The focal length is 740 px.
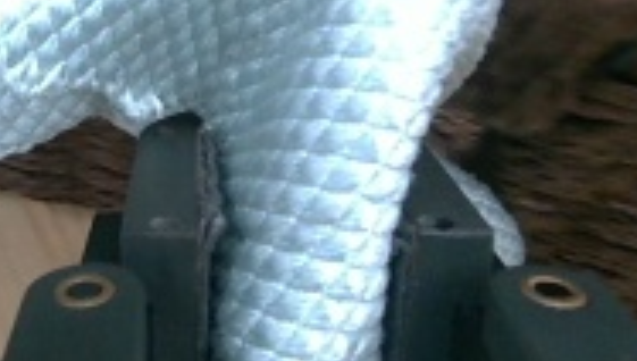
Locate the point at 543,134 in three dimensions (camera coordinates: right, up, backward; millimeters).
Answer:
(33, 7, -115)

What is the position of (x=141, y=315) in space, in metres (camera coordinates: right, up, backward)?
(-0.016, -0.012, -0.065)

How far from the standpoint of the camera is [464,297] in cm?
7.8

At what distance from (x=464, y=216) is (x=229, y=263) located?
0.081 ft

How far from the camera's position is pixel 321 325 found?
75 millimetres

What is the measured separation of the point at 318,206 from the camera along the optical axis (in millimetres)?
75

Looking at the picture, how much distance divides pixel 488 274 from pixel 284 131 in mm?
25

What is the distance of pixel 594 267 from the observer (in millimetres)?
160

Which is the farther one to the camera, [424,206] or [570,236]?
[570,236]

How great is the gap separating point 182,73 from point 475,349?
0.141 feet

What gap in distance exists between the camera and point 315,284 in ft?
0.247

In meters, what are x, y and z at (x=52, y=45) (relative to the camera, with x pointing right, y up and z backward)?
(-0.030, 0.015, -0.080)

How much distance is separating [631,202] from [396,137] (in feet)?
0.244

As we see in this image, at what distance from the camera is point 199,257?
2.86 inches

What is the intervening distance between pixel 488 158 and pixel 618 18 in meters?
0.031

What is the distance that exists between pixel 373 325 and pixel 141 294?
0.079ft

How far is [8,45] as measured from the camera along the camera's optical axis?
0.080 meters

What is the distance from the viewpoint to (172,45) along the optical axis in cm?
8.2

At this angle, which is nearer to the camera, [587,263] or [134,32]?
[134,32]

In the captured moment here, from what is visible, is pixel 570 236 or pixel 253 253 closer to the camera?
pixel 253 253

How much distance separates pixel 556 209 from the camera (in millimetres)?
141
